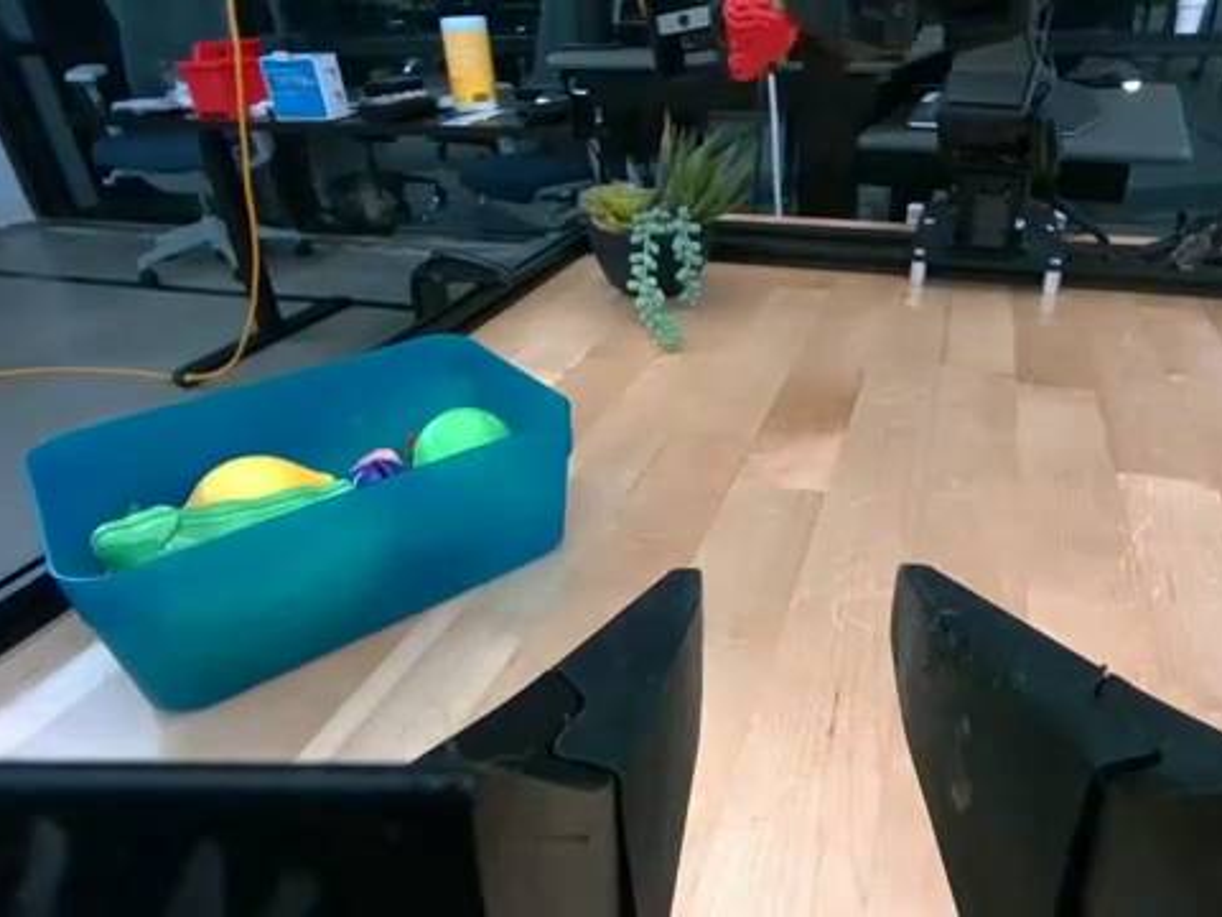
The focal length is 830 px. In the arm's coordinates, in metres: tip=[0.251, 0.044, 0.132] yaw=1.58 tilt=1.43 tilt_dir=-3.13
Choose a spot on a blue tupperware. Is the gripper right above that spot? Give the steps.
Blue tupperware: pixel (240, 607)
Spot straight below the gripper: below the picture
Offset right in the picture ~ -0.173 m
Offset up in the picture ~ 0.137 m
Picture right, in the arm's axes = (cos(yaw), sin(yaw)) = (cos(1.58), sin(1.58)) = (-0.009, 1.000)
Picture up, in the arm's axes = (-sin(yaw), cos(yaw)) = (-1.000, -0.009)
Move = offset right * picture right + offset up * picture up = -0.173 * (-0.009, 1.000) + 0.137 * (-1.000, -0.009) = (-0.135, -0.174) m
New position = tip + move = (0.251, 0.044) + (-0.135, -0.174) = (0.116, -0.130) m
Length of the move = sqrt((-0.135)**2 + (-0.174)**2) = 0.220 m
Lined up (within 0.02 m)? 0.220 >= 0.02, so no
